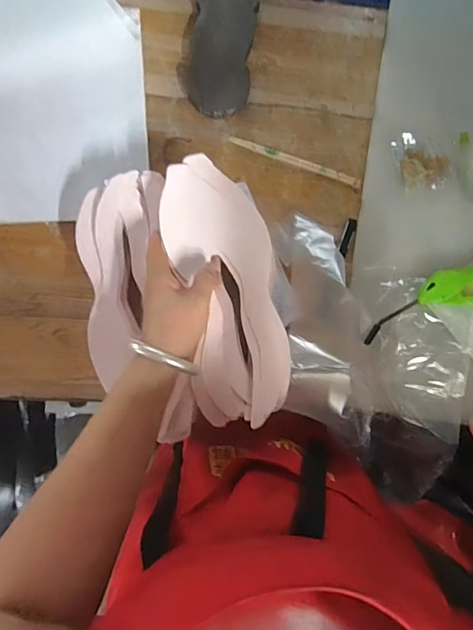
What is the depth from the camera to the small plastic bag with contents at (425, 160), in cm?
61.3
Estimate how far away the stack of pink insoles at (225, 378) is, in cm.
45.9
